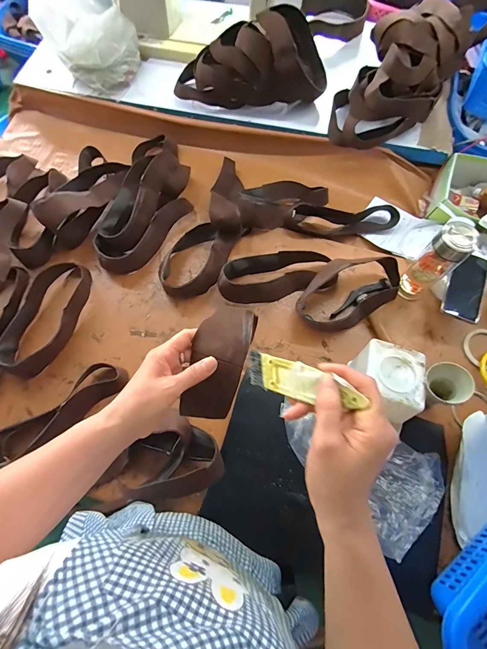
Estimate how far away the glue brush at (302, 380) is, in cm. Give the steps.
Edges: (249, 365), (369, 405)
Physical span across the line of sight ~ 12.4 cm
Apparent span = sqrt((369 - 249)**2 + (405 - 365)**2) = 126 px
Focal length ~ 320 px
Distance = focal length * physical span / apparent span = 320 * 12.4 / 126 = 31.5 cm
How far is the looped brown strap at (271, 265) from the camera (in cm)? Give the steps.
Edges: (218, 279), (330, 261)
Physical span across the line of sight ~ 26.4 cm
Apparent span = sqrt((330 - 218)**2 + (279 - 261)**2) = 113 px
Distance = focal length * physical span / apparent span = 320 * 26.4 / 113 = 74.8 cm
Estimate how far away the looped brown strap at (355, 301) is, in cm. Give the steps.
Edges: (302, 320), (395, 258)
Physical span across the line of sight ~ 25.1 cm
Apparent span = sqrt((395 - 302)**2 + (320 - 258)**2) = 112 px
Distance = focal length * physical span / apparent span = 320 * 25.1 / 112 = 71.7 cm
